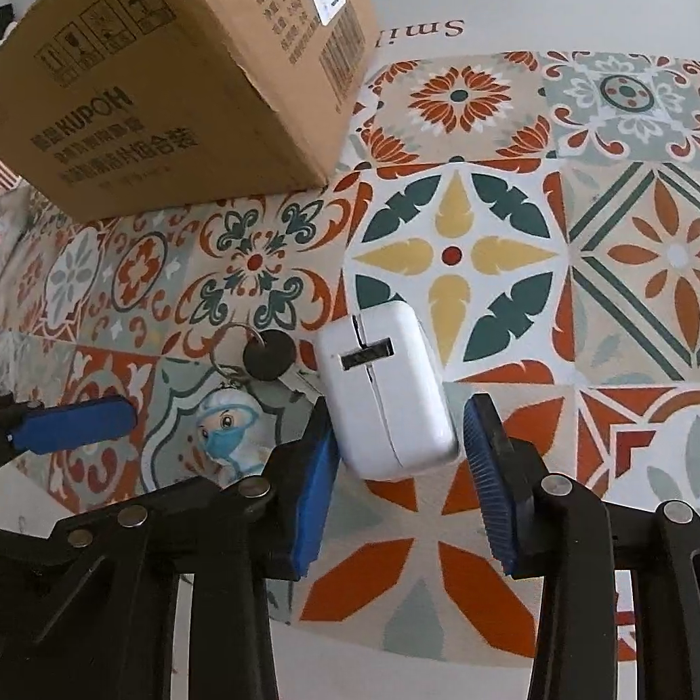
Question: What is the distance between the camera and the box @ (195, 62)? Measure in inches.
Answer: About 4.7 in from the camera.

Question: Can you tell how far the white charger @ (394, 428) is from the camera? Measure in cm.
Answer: The camera is 9.6 cm from the white charger @ (394, 428).

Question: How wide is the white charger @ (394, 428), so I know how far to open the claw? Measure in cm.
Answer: That'd be about 2.9 cm.

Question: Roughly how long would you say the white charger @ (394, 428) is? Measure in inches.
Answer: Roughly 1.7 in at its longest.

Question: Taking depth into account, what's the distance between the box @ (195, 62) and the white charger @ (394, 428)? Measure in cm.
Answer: Roughly 13.9 cm in a straight line.

